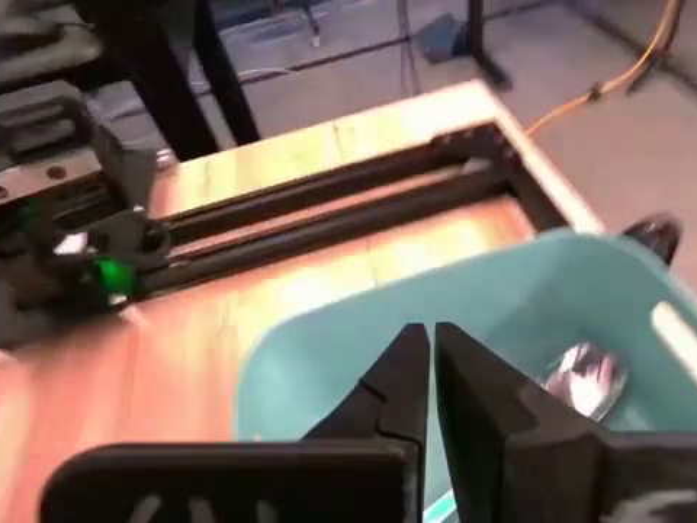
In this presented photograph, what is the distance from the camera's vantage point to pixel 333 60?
7.571 feet

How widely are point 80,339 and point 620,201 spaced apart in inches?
61.60

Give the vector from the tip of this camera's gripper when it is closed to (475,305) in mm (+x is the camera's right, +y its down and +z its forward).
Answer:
(47, 4, 133)

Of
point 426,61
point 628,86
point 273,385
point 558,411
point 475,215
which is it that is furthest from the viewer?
point 426,61

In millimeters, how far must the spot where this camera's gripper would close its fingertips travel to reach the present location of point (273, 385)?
136

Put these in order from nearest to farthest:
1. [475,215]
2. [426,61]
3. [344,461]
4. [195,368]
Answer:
[344,461], [195,368], [475,215], [426,61]

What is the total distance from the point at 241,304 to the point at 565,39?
2.438 m

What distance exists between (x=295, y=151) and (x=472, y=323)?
0.861ft

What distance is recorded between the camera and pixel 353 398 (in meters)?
0.069

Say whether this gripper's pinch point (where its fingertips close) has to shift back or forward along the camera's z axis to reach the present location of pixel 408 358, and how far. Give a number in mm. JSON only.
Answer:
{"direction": "back", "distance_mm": 25}

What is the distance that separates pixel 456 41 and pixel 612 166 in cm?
95.2

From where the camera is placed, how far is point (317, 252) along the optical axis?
1.195 ft

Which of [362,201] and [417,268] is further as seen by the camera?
[362,201]

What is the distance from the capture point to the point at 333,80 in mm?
2185

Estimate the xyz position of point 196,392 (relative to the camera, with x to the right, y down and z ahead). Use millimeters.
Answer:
(-95, 83, 305)

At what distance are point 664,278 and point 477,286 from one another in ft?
0.271

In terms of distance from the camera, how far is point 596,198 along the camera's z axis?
148.9cm

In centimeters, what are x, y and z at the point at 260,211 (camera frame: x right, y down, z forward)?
(-6.9, -4.0, 38.0)

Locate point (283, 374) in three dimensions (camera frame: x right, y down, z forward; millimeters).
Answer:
(-31, 55, 231)

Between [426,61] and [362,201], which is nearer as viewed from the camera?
[362,201]

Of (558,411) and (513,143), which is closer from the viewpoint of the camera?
(558,411)

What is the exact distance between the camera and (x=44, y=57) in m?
0.560

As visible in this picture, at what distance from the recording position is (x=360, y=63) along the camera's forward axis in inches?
88.48

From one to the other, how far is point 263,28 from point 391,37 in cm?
83.3

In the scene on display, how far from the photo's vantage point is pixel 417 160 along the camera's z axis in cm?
38.1

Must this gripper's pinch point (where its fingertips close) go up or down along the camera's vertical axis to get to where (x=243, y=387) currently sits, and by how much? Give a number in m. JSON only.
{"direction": "down", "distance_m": 0.036}

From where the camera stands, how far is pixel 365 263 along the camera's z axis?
0.346m
